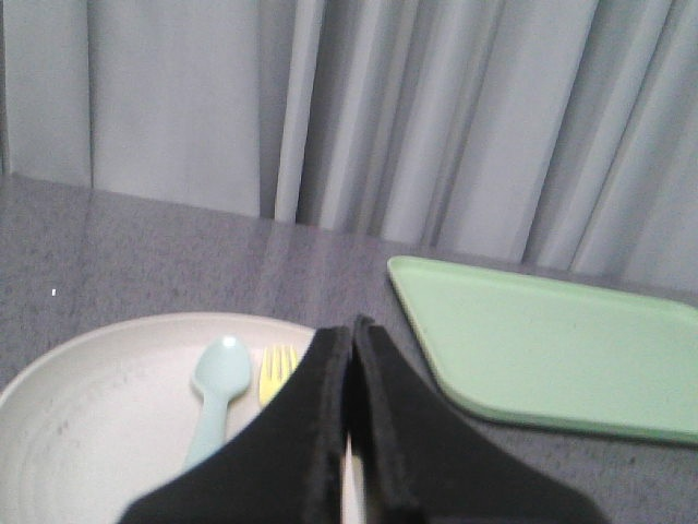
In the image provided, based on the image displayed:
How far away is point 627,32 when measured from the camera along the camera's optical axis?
638 millimetres

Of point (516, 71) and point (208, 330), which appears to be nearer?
point (208, 330)

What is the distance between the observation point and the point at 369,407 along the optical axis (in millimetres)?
87

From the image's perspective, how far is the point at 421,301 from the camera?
0.496 metres

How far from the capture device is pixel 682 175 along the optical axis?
2.325 feet

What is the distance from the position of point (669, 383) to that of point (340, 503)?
1.495 ft

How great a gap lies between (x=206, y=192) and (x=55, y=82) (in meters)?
0.195

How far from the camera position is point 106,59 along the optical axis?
1.941 feet

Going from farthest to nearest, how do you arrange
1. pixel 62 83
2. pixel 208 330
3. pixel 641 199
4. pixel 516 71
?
pixel 641 199 > pixel 516 71 > pixel 62 83 > pixel 208 330

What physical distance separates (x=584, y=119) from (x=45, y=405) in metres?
0.652

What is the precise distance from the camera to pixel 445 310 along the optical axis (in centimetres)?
48.8

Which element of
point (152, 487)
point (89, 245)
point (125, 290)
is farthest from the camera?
point (89, 245)

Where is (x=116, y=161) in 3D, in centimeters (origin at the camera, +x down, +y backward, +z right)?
(-8.9, -62.8, -27.3)

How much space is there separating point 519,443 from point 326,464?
285mm

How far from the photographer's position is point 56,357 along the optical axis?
260 millimetres

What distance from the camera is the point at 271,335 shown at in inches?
13.29

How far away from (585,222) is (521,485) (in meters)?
0.719

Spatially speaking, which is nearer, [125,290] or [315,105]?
[125,290]

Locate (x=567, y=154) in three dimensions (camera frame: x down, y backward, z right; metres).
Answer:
(-0.107, -0.693, 0.281)

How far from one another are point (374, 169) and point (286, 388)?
1.980 ft

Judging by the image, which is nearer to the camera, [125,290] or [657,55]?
[125,290]

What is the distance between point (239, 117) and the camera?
619 mm

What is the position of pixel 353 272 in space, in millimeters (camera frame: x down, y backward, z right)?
(35, -540, 4)
